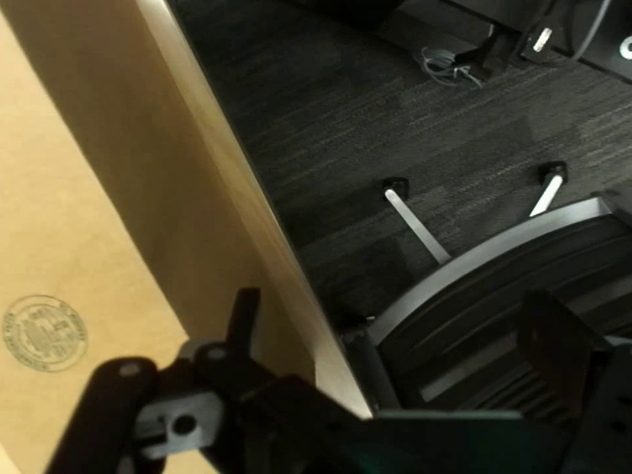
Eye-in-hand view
For my depth test, please say which of pixel (361, 114) and pixel (608, 383) is the farther object. pixel (361, 114)
For my depth test, please say which of pixel (592, 207) and pixel (169, 389) is the farther object. pixel (592, 207)
For my depth test, please say which of pixel (565, 166) and pixel (153, 284) is the farther object. pixel (565, 166)
I want to know how far pixel (455, 287) is from the camera. (Unit: inches) A rough figure will do. 31 inches
Checking: how far is pixel (361, 114) from pixel (169, 389) (inches)? A rough figure will do. 46 inches
If I drew a straight line from pixel (455, 287) to pixel (592, 207), how long would it be (inches)? A rough figure will do. 9 inches
